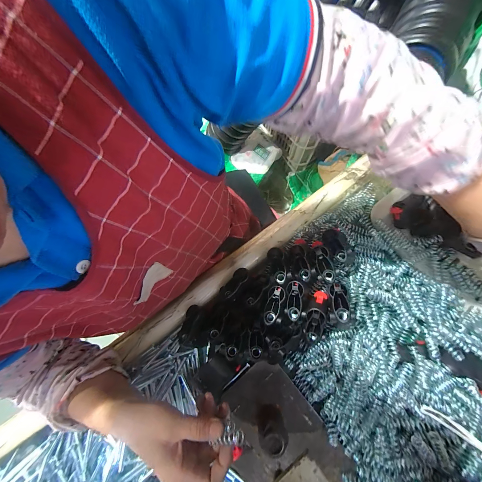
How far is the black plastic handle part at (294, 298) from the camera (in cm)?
37.0
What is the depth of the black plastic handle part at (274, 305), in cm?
36.8
